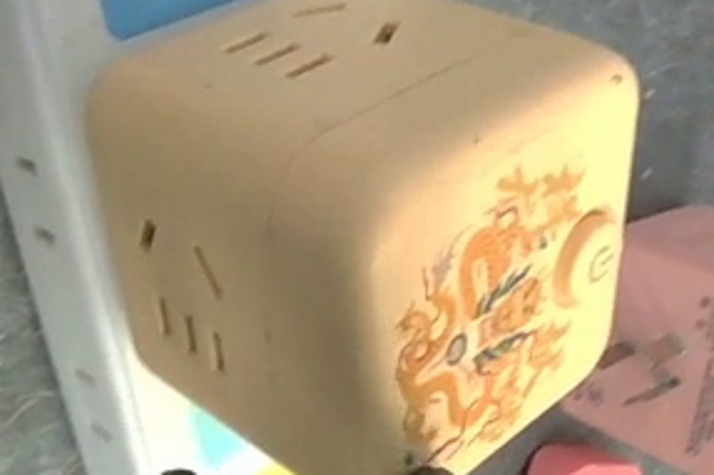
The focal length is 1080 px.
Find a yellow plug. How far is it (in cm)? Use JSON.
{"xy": [361, 140], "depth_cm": 12.6}
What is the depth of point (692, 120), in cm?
33.7
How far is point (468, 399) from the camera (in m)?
0.14
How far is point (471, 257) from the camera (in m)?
0.13
